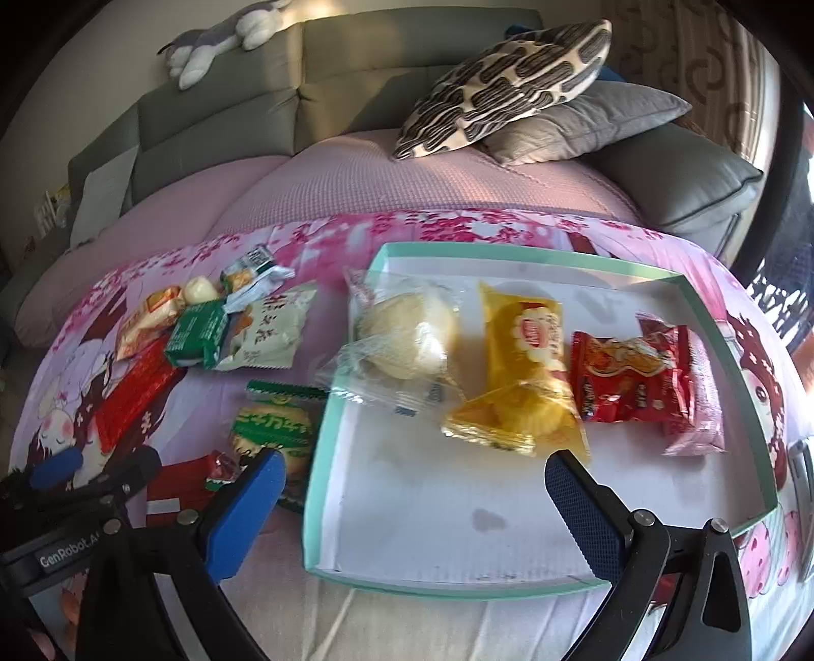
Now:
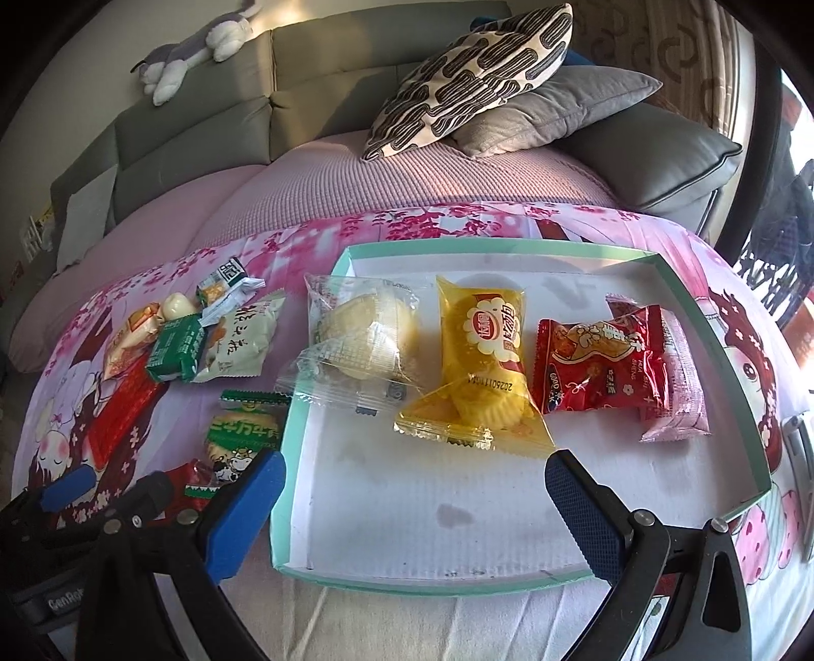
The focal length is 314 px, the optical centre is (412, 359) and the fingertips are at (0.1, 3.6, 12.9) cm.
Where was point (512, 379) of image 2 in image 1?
[557, 387]
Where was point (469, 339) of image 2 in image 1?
[518, 346]
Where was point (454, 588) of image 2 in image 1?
[485, 592]
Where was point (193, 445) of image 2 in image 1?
[213, 436]
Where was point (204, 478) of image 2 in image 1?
[227, 471]
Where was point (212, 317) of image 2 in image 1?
[237, 304]
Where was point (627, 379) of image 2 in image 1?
[657, 394]
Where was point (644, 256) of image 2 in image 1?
[669, 275]
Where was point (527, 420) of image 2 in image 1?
[564, 428]
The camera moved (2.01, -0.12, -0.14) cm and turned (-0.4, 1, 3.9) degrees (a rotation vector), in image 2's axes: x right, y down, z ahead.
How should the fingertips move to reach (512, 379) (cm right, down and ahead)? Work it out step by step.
Match in image 1: (557, 387)
Lens distortion: too large to triangulate
Depth by eye ≈ 13.1 cm
Right of the camera = (x - centre x) * depth / focal length = (512 - 412) * 13.1 / 314 = 4.2 cm
Down from the camera = (y - centre y) * depth / focal length = (379 - 359) * 13.1 / 314 = 0.8 cm
Offset = (right, down, depth) - fingertips = (4.2, 0.8, 13.1) - (0.1, 3.6, 12.9) = (4.1, -2.8, 0.2) cm
Between the fingers? no
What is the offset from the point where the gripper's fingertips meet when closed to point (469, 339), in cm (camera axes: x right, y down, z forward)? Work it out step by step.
Match in image 1: (518, 346)
Lens distortion: too large to triangulate
Depth by eye ≈ 14.2 cm
Right of the camera = (x - centre x) * depth / focal length = (469 - 412) * 14.2 / 314 = 2.6 cm
Down from the camera = (y - centre y) * depth / focal length = (339 - 359) * 14.2 / 314 = -0.9 cm
Offset = (right, down, depth) - fingertips = (2.6, -0.9, 14.2) - (0.1, 3.6, 12.9) = (2.5, -4.5, 1.3) cm
Between the fingers? no
